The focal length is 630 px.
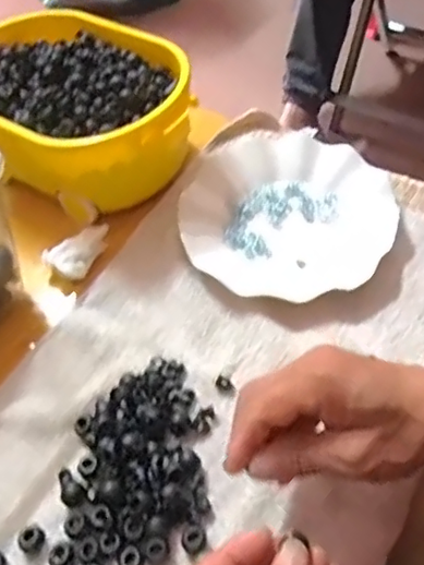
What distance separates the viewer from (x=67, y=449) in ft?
1.49

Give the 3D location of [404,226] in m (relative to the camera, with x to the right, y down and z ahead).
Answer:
(0.170, -0.050, 0.545)

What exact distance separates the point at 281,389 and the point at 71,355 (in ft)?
0.68

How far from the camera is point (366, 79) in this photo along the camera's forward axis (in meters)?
1.63

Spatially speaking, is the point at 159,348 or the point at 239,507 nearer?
the point at 239,507

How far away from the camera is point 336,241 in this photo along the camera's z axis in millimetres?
530

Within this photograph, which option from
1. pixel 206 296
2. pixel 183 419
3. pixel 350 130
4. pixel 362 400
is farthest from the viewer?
pixel 350 130

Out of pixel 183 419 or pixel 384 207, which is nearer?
pixel 183 419

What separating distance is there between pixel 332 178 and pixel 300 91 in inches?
31.71

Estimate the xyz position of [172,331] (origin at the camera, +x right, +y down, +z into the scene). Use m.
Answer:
(-0.030, 0.036, 0.504)

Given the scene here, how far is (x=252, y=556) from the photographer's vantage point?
35.8cm

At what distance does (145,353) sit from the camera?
0.49m

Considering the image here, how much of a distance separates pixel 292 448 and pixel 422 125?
1142 mm

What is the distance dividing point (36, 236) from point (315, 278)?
27.9 cm

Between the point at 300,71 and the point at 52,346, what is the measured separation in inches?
38.67

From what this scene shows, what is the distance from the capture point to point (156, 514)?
41.3cm

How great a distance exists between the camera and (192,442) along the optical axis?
0.45 m

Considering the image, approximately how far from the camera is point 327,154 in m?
0.58

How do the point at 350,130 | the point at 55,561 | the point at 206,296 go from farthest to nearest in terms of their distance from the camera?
the point at 350,130
the point at 206,296
the point at 55,561

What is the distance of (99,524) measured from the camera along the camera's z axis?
1.377 feet

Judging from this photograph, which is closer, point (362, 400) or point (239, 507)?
point (362, 400)

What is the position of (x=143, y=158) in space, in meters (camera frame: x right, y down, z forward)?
(-0.056, -0.104, 0.522)

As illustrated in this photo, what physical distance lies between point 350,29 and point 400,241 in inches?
37.41
